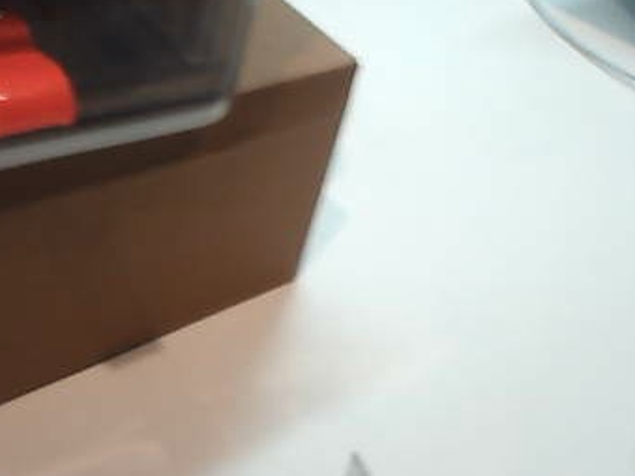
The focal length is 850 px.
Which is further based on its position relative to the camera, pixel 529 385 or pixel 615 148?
pixel 615 148

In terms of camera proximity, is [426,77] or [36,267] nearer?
[36,267]

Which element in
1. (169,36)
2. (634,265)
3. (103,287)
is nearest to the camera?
(169,36)

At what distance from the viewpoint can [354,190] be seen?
360 millimetres

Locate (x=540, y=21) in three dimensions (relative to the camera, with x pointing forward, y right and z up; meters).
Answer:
(0.539, 0.143, 0.139)

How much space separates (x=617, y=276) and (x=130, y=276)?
21.2cm

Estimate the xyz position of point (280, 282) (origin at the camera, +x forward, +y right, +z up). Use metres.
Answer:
(0.307, -0.013, -0.016)

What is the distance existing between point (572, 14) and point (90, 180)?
43.5 cm

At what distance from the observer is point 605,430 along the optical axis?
0.294 meters

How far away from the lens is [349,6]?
48.9 centimetres

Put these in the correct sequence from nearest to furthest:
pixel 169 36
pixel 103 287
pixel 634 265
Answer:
pixel 169 36 < pixel 103 287 < pixel 634 265

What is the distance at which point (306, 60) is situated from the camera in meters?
0.251

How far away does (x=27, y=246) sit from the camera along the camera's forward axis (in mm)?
217

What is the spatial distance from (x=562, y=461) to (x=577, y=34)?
13.34 inches

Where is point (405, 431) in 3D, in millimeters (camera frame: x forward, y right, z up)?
(273, 28, -62)

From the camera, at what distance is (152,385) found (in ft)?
0.866

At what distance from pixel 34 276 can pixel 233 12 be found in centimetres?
8.7

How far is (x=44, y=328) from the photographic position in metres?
0.240

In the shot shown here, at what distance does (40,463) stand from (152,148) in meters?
0.092

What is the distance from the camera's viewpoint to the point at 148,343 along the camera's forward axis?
0.276 meters

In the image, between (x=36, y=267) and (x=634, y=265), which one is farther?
(x=634, y=265)

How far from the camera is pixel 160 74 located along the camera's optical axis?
20.6 centimetres
